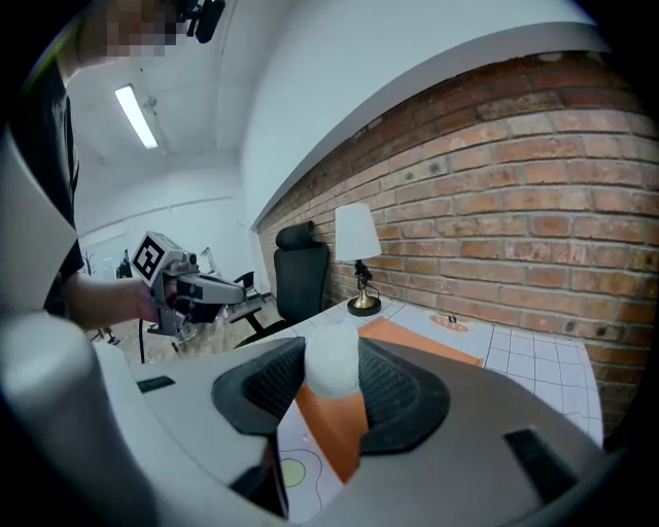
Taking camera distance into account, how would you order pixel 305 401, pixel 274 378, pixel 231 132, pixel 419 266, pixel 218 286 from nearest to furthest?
pixel 274 378, pixel 218 286, pixel 305 401, pixel 419 266, pixel 231 132

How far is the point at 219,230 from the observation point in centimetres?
261.4

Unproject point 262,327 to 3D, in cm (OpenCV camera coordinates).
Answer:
(-52.5, 49.8, 107.5)

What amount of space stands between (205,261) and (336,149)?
3.112 metres

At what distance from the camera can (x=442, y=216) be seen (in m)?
0.382

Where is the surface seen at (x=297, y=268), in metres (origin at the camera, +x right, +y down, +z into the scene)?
(-0.228, 0.037, 1.025)

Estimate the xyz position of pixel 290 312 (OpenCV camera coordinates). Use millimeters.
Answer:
(-287, 357, 1062)

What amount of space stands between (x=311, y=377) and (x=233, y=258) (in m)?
3.319

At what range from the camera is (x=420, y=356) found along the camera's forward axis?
67mm

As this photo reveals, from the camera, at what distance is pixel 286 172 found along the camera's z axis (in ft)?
2.748

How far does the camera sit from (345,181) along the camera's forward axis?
67.0cm

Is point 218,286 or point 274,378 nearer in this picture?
point 274,378

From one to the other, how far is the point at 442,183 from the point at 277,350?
52.0 cm

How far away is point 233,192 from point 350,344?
3540 millimetres

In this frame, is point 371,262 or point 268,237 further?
point 268,237

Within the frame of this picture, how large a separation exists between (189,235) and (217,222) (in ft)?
1.948

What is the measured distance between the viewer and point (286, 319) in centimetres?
110.3

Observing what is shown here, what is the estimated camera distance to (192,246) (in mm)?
2358

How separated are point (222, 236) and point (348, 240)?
3103 mm

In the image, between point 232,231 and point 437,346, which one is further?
point 232,231

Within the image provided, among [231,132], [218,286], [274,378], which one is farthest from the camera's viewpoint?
[231,132]

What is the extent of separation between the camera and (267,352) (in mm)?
75

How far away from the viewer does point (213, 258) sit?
8.491 ft
